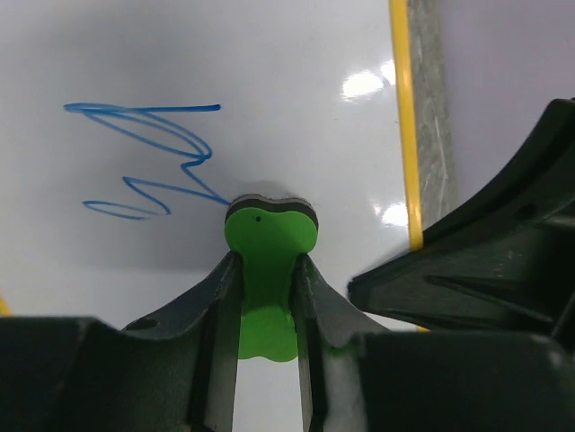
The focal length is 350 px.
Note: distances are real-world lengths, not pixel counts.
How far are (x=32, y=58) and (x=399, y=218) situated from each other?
6.16 inches

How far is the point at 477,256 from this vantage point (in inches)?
5.60

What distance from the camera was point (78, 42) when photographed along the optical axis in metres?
0.126

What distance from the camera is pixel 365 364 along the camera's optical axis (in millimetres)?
38

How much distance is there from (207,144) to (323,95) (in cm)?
5.0

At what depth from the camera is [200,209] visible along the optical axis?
15.4 cm

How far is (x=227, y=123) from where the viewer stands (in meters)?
0.140

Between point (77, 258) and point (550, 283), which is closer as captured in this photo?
point (550, 283)

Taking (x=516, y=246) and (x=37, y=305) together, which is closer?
(x=516, y=246)

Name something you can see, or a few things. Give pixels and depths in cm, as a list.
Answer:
- green eraser (270, 229): 13.5 cm
- blue scribble (160, 145): 14.2 cm

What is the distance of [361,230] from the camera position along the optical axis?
15.8 centimetres

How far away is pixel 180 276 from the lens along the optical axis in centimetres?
16.8

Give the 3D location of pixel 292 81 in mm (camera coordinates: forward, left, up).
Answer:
(134, -2, 52)

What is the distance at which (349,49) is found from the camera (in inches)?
5.07

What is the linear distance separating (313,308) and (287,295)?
0.186 ft

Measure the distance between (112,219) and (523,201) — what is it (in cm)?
17.1

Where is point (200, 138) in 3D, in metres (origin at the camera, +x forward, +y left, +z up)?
(0.142, 0.034, 0.032)

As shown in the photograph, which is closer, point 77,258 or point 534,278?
point 534,278
